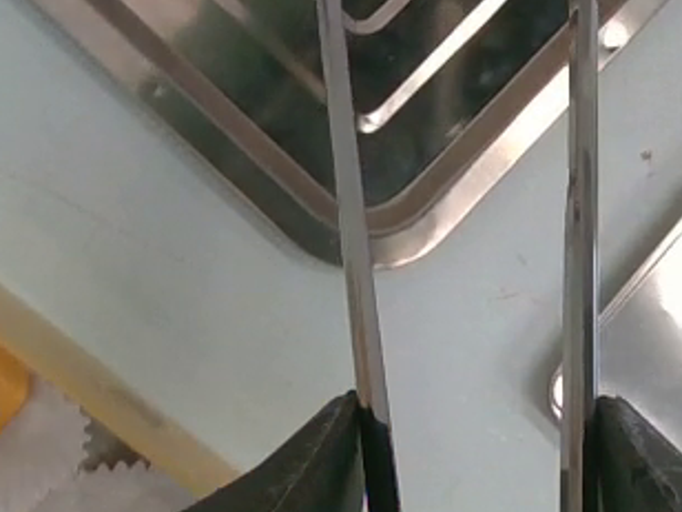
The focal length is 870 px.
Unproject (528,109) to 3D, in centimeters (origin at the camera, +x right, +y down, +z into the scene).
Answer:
(6.3, -4.9, 29.0)

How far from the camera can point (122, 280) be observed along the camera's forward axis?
29.4 cm

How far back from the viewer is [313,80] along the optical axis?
11.70 inches

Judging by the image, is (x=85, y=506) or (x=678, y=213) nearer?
(x=85, y=506)

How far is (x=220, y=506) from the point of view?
9.9 cm

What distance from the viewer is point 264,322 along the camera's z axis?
29.3 centimetres

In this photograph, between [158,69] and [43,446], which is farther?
[158,69]

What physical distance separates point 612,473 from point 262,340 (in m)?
0.187

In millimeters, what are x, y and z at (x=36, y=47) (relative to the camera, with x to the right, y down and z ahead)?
(-95, -65, 299)

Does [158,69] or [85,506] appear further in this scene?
[158,69]

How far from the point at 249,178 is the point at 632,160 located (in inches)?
5.17

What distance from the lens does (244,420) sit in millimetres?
291

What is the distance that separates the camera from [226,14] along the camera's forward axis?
0.979 feet

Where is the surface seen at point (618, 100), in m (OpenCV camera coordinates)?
(0.098, -0.055, 0.297)

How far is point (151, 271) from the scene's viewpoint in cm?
29.4

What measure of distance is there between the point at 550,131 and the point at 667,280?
0.067 metres

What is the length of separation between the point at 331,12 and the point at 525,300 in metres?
0.116

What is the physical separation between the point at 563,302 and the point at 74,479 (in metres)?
0.163

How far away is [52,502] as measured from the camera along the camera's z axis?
0.268 m

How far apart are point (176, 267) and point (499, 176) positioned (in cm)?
11.0

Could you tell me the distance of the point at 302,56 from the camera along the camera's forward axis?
0.977 feet
